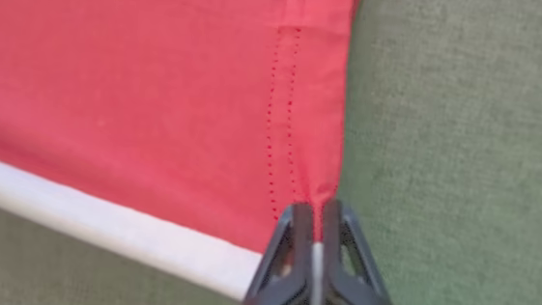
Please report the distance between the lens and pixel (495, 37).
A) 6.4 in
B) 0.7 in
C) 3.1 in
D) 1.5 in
A)
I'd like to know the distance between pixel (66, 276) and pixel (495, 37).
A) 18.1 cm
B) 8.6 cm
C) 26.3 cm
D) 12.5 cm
A)
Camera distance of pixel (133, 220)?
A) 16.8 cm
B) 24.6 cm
A)
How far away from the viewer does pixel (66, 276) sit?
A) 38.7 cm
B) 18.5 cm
B)
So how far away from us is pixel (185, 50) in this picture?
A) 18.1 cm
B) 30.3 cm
A)
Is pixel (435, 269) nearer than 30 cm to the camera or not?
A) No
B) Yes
B)
